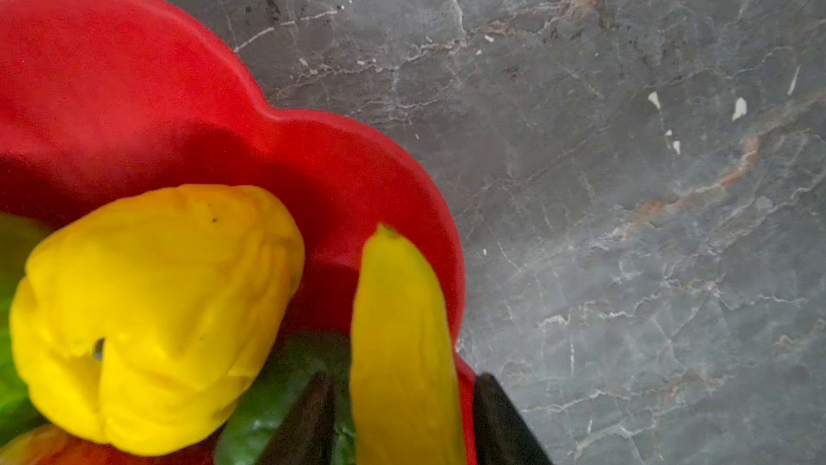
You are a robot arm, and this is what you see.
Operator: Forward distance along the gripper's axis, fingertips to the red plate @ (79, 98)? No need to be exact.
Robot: 5 cm
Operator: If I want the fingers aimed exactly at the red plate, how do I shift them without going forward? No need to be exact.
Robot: Left by 10 cm, up by 6 cm
